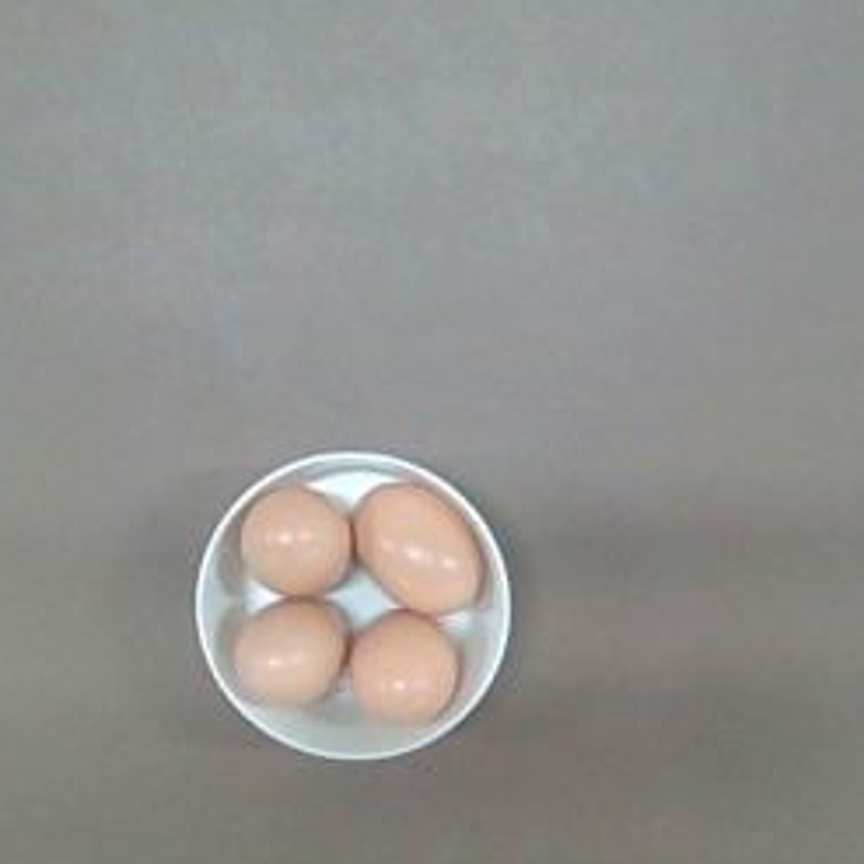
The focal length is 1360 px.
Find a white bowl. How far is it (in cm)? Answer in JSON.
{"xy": [327, 729], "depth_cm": 52.8}
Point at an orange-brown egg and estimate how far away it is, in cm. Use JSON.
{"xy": [288, 652], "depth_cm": 51.3}
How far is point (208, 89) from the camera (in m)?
0.536
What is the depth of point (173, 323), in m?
0.548
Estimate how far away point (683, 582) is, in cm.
55.6
